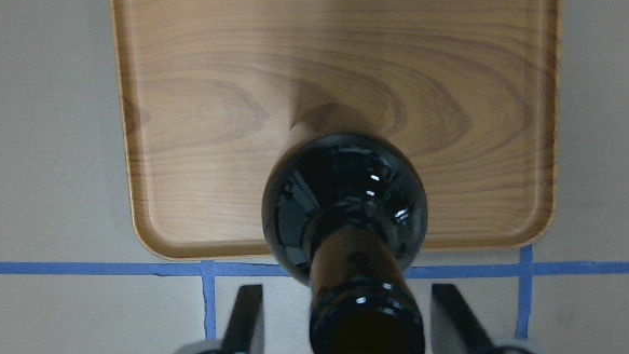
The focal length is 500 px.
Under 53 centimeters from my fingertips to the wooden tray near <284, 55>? yep
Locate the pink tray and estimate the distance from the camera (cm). not in view
